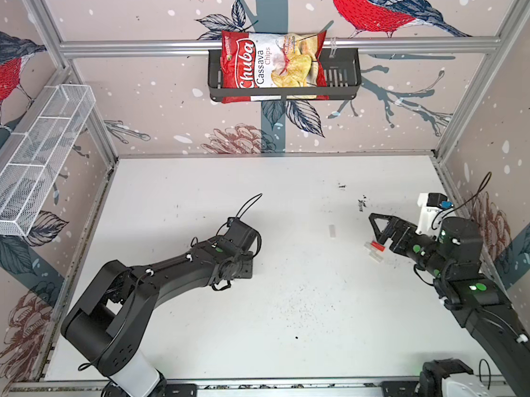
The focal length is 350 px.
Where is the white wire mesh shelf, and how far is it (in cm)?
(31, 171), 77.1 cm
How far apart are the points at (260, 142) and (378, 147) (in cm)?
42.9
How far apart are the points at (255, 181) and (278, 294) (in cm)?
39.9
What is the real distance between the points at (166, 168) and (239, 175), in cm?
25.5
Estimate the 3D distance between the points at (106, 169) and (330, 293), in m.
0.896
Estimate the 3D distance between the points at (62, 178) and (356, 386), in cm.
94.9
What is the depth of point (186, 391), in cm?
76.0
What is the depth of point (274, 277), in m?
0.938
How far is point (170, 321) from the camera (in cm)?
87.5
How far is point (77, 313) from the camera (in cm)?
47.3
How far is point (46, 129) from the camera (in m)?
0.868
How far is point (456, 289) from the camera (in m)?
0.571
